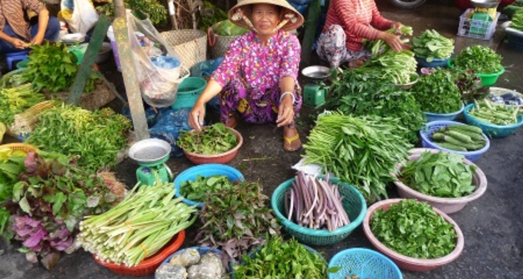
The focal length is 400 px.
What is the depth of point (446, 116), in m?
3.773
